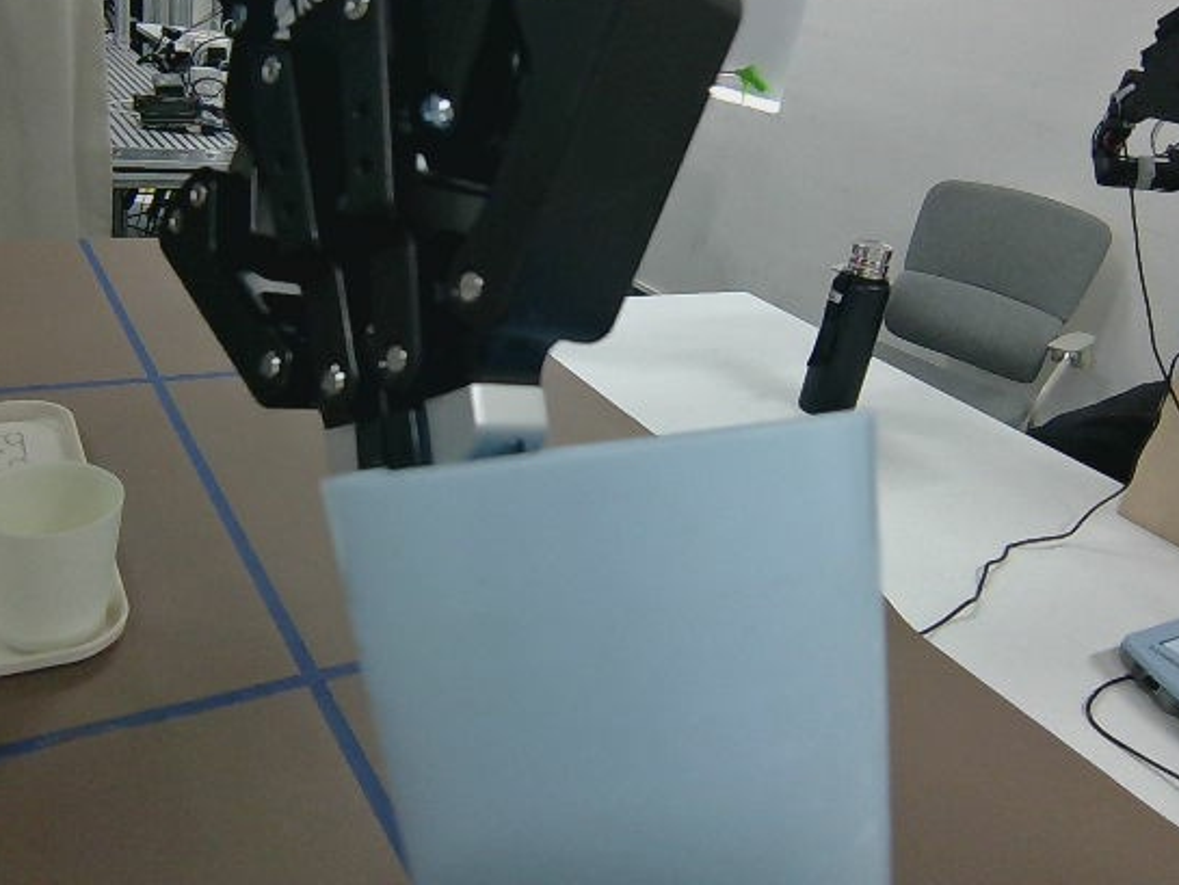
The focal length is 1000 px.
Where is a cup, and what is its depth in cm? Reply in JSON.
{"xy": [44, 518], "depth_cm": 56.0}
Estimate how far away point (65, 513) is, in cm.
56.3
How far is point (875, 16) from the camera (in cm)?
285.1
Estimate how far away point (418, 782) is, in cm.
14.3
